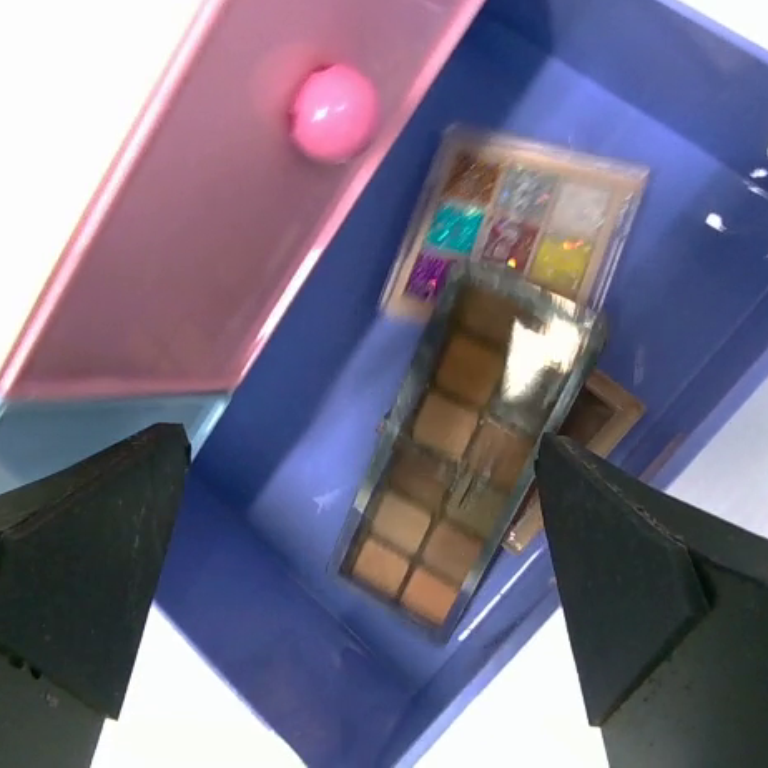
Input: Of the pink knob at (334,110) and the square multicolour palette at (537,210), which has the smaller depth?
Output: the pink knob
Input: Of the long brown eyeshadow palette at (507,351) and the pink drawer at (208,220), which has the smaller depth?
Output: the pink drawer
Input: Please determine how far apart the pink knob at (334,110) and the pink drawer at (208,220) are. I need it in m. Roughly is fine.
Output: approx. 0.03 meters
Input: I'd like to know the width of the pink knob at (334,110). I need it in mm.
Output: approx. 18 millimeters
